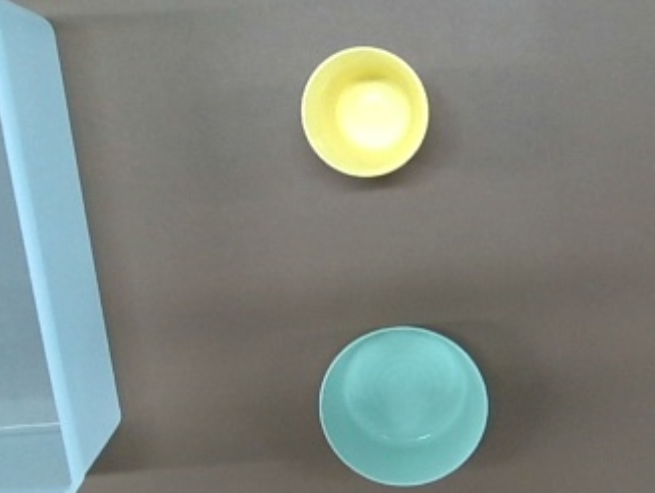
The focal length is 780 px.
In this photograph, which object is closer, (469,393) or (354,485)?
(469,393)

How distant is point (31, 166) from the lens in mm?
505

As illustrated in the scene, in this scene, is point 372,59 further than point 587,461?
No

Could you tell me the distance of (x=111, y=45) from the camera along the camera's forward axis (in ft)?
1.86

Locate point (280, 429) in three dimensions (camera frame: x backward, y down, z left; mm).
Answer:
(-608, 142, 36)

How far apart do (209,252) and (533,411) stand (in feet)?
0.89

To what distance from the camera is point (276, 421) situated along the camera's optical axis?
607 millimetres

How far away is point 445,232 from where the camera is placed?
564mm

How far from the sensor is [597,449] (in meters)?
0.58

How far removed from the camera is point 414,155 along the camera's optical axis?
0.56 m

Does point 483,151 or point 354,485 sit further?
point 354,485

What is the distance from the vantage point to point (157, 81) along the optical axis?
0.57 m

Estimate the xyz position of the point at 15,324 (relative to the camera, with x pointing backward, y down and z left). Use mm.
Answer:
(-614, 60, 232)

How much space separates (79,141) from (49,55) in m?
0.06

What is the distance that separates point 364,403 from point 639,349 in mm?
213

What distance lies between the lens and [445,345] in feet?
1.88

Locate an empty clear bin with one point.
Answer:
(71, 248)

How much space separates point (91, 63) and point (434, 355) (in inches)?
12.55
